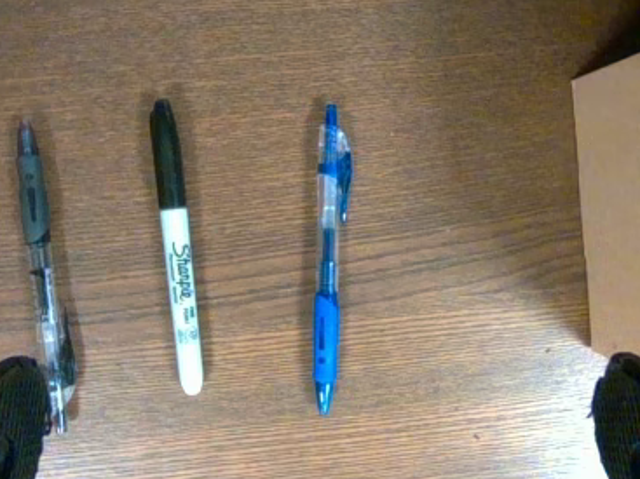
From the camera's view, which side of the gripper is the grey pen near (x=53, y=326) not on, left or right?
Right

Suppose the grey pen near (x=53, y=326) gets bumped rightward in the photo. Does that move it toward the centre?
Yes

